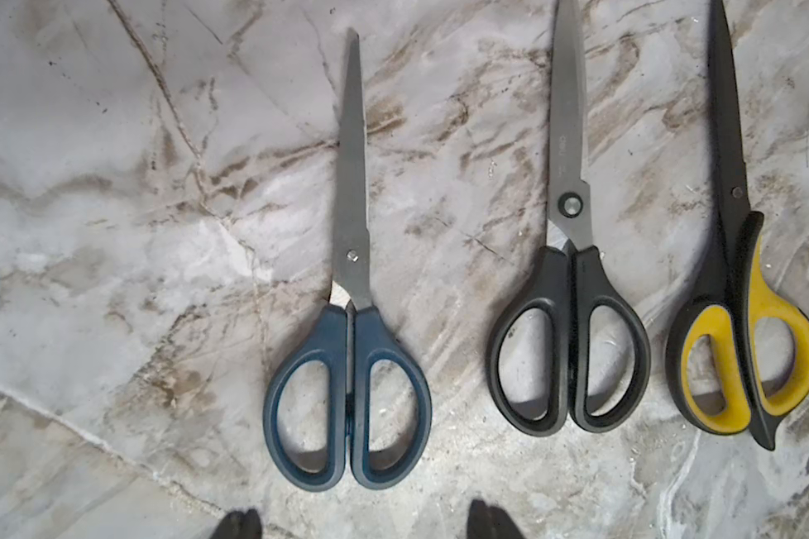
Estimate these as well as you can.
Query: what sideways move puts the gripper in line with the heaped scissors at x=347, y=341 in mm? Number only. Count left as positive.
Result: 9
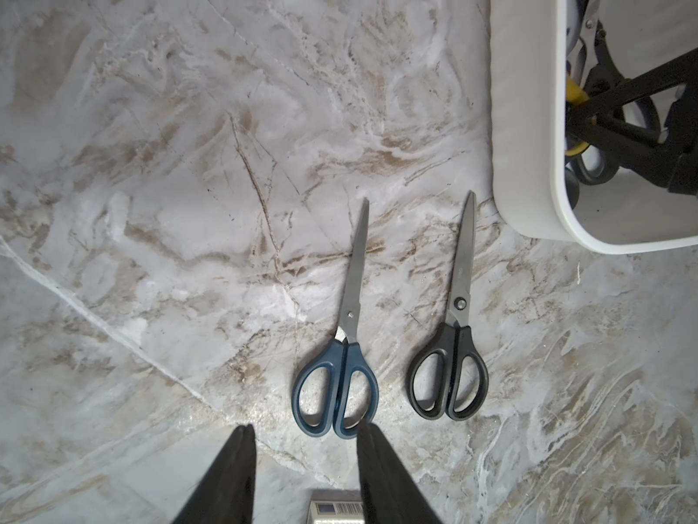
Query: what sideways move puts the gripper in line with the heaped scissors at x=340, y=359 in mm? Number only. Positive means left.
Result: -23
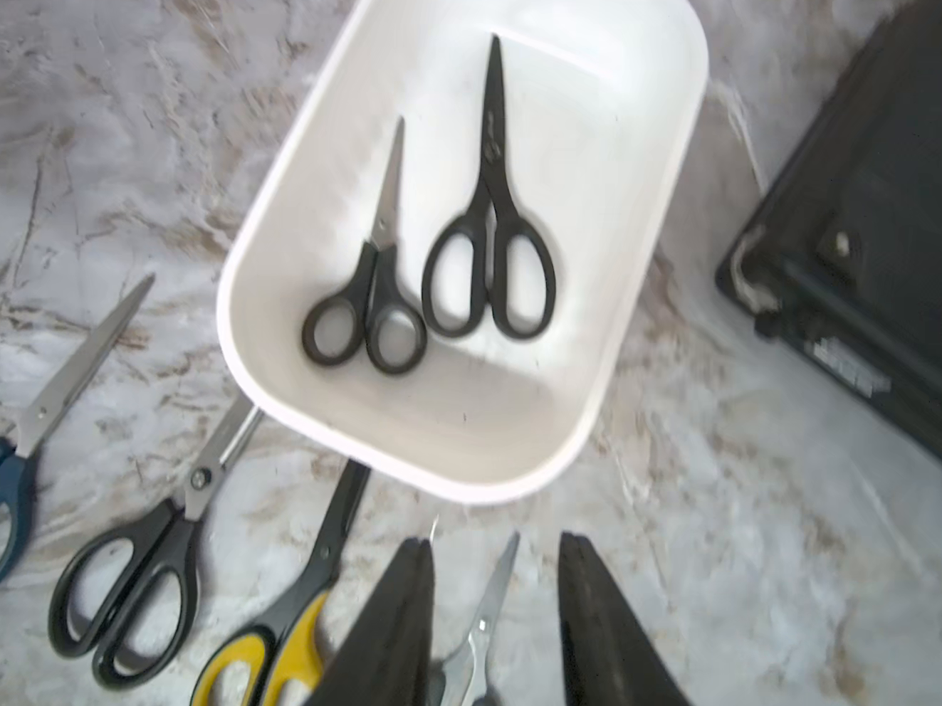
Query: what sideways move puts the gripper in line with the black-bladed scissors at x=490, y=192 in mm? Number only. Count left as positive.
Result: 6
